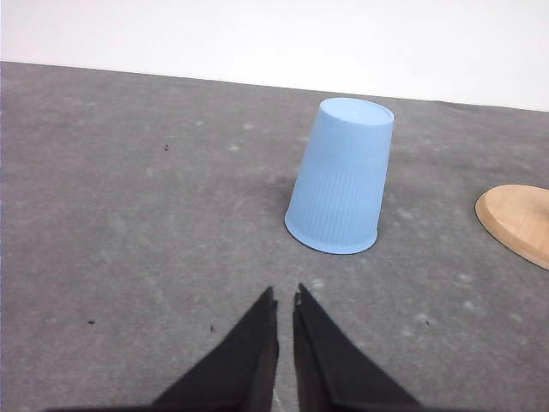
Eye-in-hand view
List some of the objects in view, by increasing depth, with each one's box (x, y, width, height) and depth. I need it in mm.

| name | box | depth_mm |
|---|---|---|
| blue plastic cup | [285, 98, 109, 156] | 308 |
| round wooden board | [475, 185, 74, 85] | 388 |

